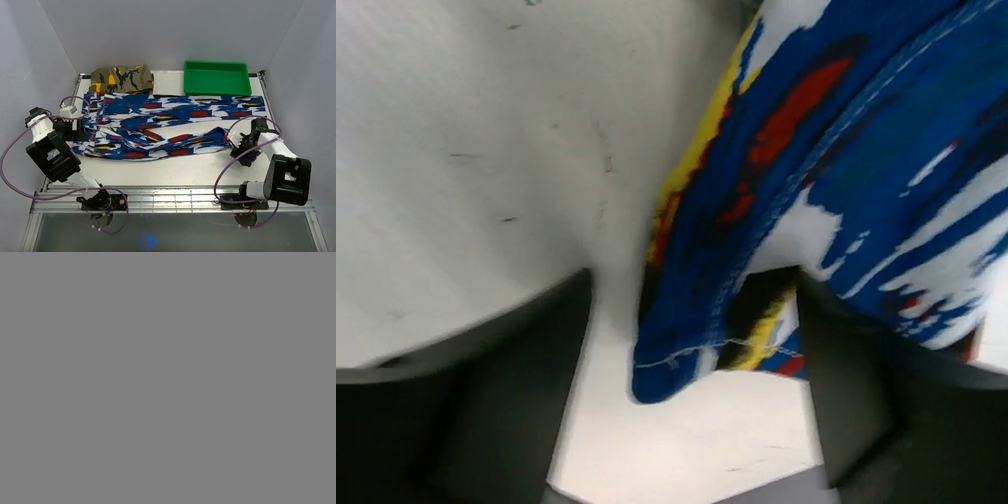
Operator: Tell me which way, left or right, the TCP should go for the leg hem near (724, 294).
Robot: Right
